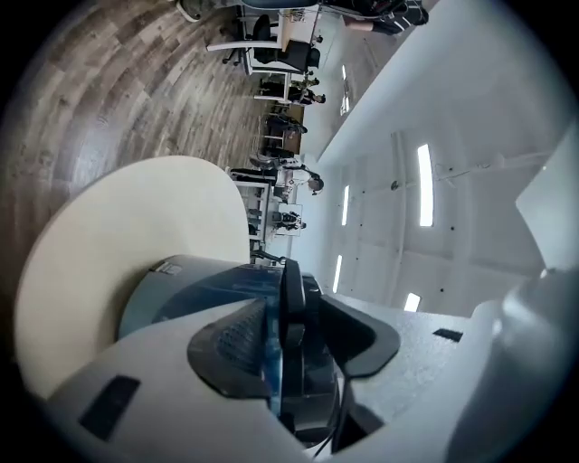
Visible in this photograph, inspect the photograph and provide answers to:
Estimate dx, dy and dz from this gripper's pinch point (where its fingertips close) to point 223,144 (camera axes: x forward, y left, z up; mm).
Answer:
(1573, 981, 1306)

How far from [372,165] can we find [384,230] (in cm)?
208.0

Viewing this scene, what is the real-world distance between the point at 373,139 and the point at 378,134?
0.944 feet

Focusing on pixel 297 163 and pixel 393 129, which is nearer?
pixel 297 163

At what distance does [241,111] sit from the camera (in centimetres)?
193.2

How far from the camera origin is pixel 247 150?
9.443ft

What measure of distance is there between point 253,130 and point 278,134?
2559 millimetres

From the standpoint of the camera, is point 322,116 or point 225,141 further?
point 322,116

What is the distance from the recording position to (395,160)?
260.4 cm

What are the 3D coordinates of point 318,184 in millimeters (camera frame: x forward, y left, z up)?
(2091, -449, 735)

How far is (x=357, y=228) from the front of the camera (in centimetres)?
419.8

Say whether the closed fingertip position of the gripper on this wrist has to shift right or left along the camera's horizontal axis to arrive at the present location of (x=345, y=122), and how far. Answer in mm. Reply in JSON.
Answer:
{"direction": "right", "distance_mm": 1322}

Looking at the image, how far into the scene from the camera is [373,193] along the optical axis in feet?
11.765

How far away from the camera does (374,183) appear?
355.1 centimetres

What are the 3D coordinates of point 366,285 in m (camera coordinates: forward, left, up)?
(3.448, -2.169, -1.583)

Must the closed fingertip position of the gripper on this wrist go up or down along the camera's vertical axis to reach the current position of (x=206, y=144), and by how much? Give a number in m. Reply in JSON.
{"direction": "up", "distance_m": 1.029}

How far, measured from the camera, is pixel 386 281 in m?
2.673

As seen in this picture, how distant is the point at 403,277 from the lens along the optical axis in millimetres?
2411

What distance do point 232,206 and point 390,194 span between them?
3.761 metres

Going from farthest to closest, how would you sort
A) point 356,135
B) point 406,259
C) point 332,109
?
point 332,109
point 356,135
point 406,259

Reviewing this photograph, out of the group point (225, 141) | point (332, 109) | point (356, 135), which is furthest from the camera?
point (332, 109)

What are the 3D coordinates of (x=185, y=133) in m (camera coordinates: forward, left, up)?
(0.880, 0.929, 0.859)

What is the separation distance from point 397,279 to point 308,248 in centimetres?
326.2

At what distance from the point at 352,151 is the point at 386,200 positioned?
206.5 centimetres

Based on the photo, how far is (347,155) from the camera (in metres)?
4.264

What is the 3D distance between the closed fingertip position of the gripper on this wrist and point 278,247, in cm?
515.8
